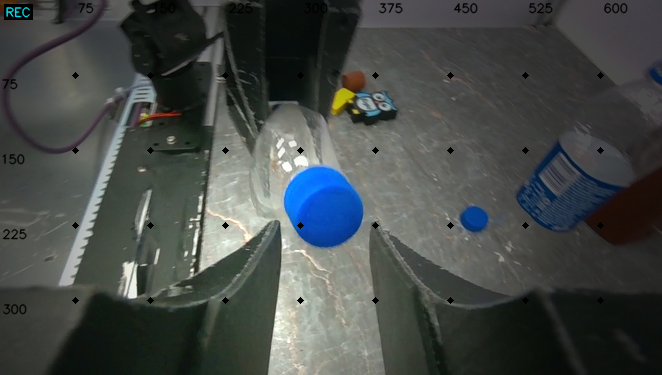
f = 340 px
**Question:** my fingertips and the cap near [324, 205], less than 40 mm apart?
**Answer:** Yes.

